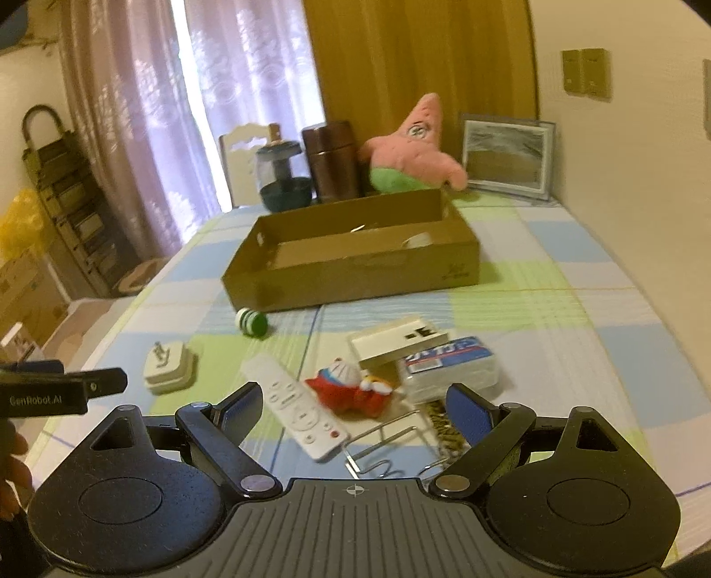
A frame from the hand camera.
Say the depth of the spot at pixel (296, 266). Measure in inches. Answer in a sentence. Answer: Relative to the camera, the spot at pixel (296, 266) sits at a depth of 15.7 in.
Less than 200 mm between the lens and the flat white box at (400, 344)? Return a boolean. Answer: False
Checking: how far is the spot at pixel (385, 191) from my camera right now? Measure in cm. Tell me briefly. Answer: The spot at pixel (385, 191) sits 65.8 cm from the camera.
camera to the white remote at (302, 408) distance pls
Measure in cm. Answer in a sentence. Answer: Relative to the camera, the white remote at (302, 408) sits at a depth of 29.3 cm.
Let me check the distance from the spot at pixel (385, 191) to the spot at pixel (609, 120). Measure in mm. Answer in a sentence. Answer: The actual distance between the spot at pixel (385, 191) and the spot at pixel (609, 120) is close to 460 mm.
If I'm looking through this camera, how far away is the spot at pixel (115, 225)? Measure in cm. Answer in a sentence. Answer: In camera coordinates, the spot at pixel (115, 225) has a depth of 184.2 cm.
